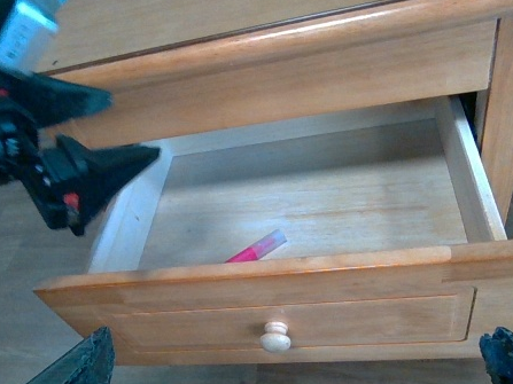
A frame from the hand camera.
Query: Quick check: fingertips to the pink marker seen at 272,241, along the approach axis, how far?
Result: 32.3cm.
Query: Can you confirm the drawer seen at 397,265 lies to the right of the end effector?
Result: Yes.
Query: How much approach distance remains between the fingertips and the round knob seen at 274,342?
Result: 18.3cm.
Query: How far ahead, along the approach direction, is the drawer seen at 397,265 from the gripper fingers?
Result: 16.6cm.
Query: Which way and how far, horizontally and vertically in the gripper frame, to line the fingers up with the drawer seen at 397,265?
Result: Right by 8.2cm / down by 9.1cm.
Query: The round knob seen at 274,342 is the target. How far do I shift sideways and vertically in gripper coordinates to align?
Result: Right by 0.7cm / down by 17.3cm.
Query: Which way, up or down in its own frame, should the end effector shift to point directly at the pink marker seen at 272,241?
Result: Down.
